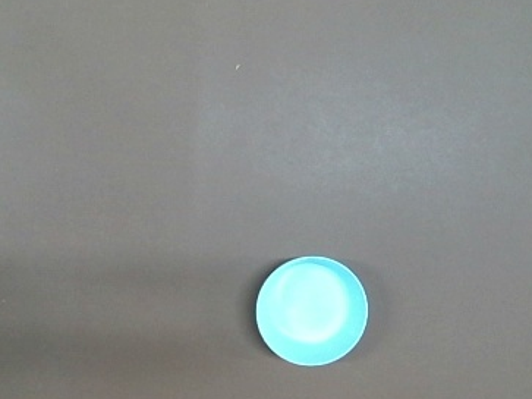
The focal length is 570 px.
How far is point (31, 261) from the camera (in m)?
0.65
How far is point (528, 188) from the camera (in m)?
0.63
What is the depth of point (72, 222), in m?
0.64
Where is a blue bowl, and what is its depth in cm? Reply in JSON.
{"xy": [312, 298], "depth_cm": 63.9}
